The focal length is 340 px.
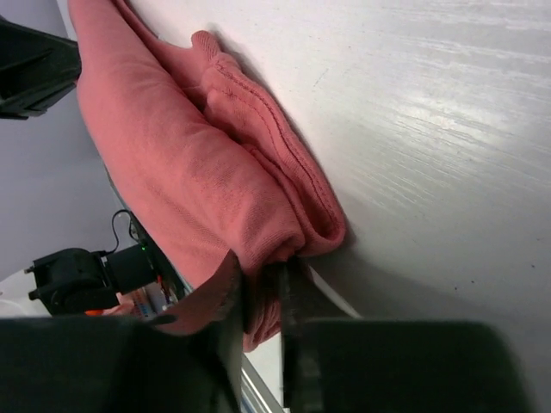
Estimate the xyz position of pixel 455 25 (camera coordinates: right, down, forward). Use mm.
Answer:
(34, -35, 64)

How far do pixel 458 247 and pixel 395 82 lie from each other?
42 mm

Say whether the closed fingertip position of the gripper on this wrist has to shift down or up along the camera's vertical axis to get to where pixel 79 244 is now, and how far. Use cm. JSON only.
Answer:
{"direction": "down", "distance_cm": 6.0}

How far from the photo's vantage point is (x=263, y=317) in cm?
12.8

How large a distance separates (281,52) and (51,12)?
60.1 centimetres

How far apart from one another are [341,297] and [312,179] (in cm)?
4.7

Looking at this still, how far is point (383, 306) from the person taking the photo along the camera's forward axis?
0.366 ft

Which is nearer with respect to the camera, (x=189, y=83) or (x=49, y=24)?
(x=189, y=83)

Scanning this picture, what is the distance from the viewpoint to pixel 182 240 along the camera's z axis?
0.533 ft

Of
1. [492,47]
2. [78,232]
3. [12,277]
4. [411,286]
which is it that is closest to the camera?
[492,47]

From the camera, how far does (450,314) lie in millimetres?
90

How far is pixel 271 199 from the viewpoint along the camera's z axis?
12.6 cm

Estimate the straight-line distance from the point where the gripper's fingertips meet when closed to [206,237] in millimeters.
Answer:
27

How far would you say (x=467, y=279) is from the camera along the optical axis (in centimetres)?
8.1

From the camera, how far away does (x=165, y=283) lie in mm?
479

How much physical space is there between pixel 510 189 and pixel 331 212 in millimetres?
58

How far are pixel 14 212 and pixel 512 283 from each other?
2.589 ft

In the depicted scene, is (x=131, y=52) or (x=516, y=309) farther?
(x=131, y=52)

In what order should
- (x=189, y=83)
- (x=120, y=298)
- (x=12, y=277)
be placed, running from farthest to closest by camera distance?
(x=120, y=298) → (x=12, y=277) → (x=189, y=83)

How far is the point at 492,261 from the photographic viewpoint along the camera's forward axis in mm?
75

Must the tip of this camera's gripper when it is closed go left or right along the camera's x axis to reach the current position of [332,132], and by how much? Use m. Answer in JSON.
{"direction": "right", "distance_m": 0.022}

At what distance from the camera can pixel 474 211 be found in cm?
7.4

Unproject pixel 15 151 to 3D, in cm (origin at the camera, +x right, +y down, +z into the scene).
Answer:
(-46.1, -10.2, 59.2)

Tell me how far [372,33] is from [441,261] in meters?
0.058

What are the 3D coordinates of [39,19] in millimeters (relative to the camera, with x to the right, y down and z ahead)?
(-366, -292, 518)

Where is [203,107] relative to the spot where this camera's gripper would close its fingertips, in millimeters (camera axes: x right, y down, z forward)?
(-32, -71, 24)

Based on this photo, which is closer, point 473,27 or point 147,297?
point 473,27
